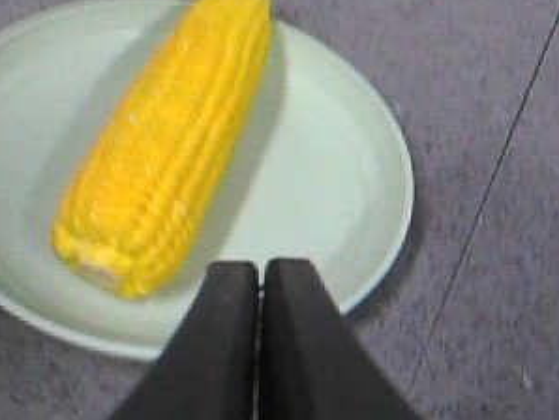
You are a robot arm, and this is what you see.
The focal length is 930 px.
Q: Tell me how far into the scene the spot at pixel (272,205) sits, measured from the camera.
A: ~38.8 cm
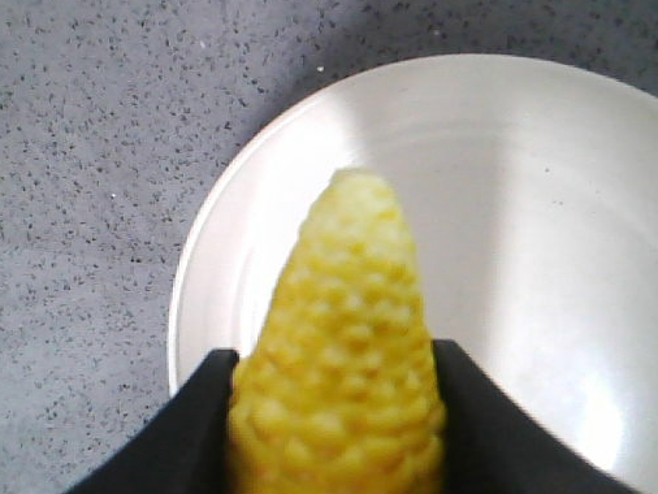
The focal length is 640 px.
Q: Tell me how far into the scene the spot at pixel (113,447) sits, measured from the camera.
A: ~26.6 cm
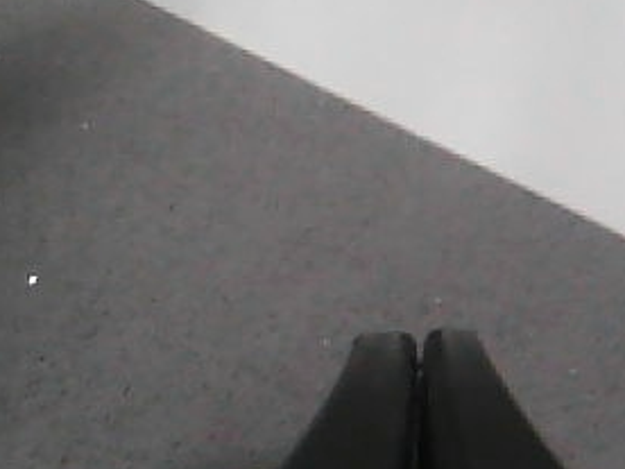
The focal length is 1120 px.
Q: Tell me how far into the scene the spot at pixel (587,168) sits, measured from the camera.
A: ~74.4 cm
